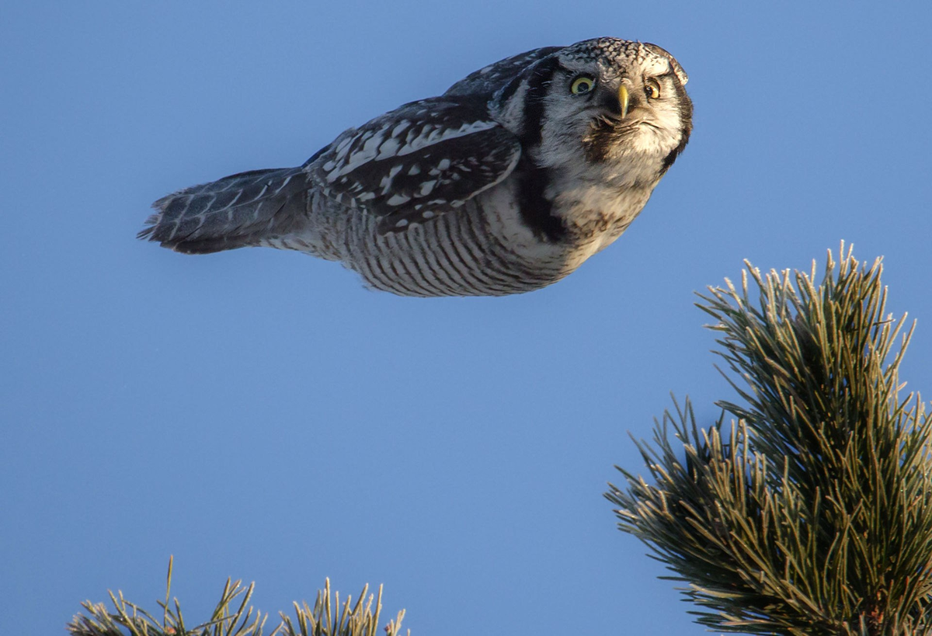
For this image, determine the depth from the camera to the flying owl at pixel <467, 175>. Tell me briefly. About 77 cm.
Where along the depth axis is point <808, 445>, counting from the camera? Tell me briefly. That's 53 cm.
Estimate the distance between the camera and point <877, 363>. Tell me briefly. Depth: 53 cm.
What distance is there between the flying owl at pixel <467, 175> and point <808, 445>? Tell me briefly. Best guess: 31 cm.
